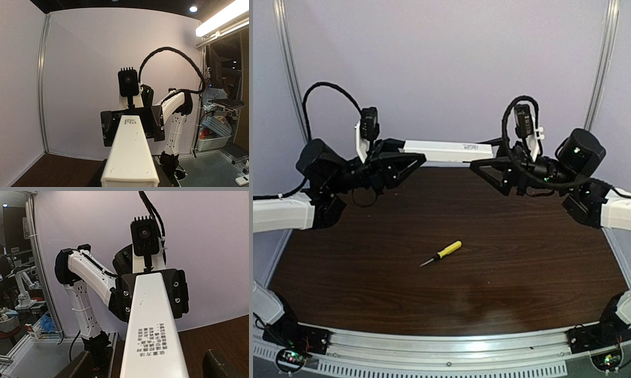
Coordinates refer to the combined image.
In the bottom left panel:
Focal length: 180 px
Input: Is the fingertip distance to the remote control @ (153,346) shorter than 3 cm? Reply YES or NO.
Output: YES
